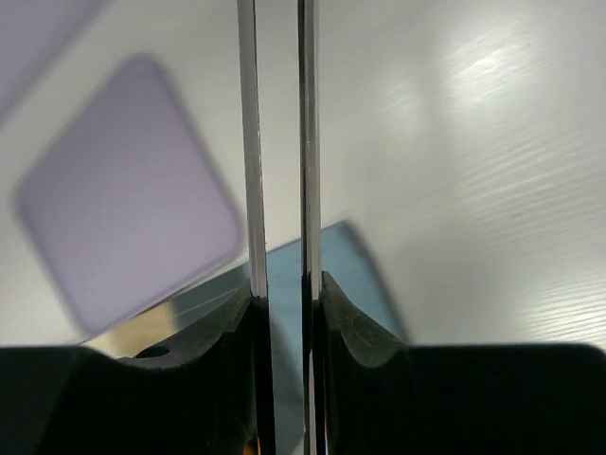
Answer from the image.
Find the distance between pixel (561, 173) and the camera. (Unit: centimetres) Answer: 23.9 cm.
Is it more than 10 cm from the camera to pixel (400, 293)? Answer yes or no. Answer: Yes.
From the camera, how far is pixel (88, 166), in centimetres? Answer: 42.4 cm.
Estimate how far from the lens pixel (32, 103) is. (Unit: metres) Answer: 0.445 m.
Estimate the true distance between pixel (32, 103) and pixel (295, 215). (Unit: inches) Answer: 14.5 in.
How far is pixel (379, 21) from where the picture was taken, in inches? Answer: 10.5 in.
